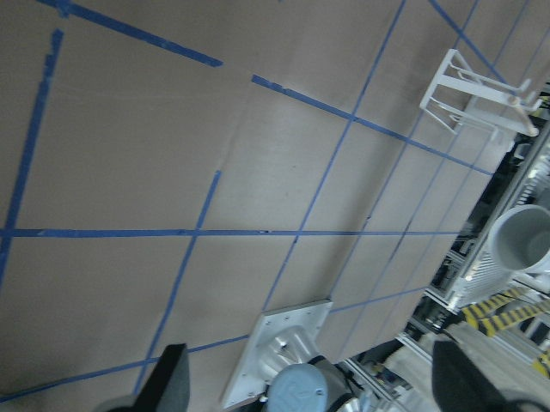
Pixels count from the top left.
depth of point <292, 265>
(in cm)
82.1 centimeters

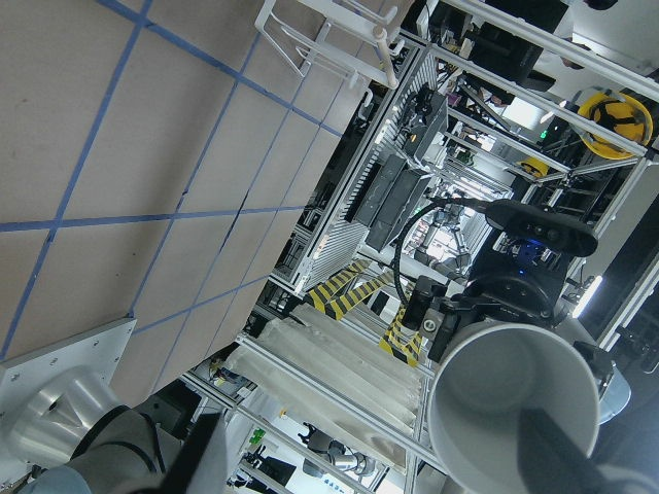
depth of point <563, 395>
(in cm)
26.8 centimeters

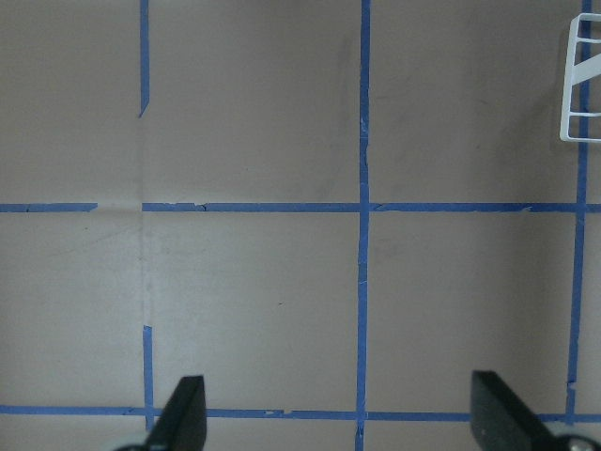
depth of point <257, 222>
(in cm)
49.2 centimeters

